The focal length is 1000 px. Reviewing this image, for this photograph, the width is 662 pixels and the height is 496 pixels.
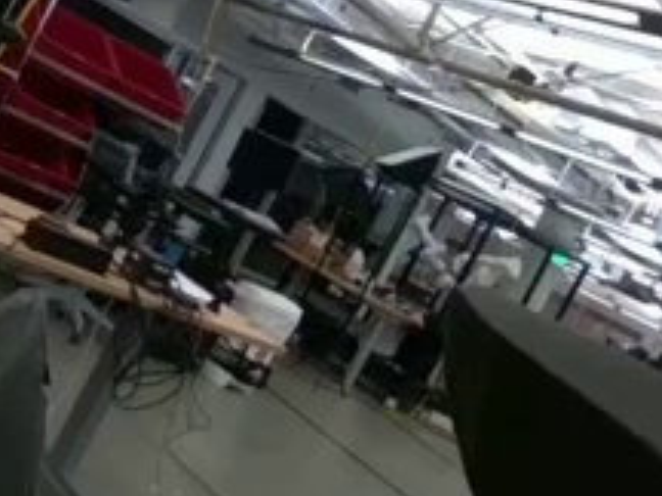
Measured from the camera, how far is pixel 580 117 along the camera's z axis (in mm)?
5292

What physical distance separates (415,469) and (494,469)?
5.09 metres

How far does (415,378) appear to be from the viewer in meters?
5.53

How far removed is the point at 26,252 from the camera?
237.7 centimetres

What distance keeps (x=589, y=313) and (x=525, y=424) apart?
534.2 cm

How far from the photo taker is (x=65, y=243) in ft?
8.15

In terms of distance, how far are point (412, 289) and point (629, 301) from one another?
104.5 centimetres

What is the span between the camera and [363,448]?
4961 millimetres

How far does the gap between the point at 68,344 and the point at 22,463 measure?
14.052ft

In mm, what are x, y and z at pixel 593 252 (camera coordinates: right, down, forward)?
(1276, 7, 5292)

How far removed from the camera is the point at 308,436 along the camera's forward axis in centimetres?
470.6

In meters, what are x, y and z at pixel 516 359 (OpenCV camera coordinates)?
(0.016, 0.010, 0.093)

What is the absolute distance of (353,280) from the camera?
17.155ft

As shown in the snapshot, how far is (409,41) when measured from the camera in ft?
17.75

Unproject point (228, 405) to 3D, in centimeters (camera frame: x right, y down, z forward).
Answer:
(-47.6, 70.2, 448.4)

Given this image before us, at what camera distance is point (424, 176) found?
5382 millimetres

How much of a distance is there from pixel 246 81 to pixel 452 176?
1.20 meters
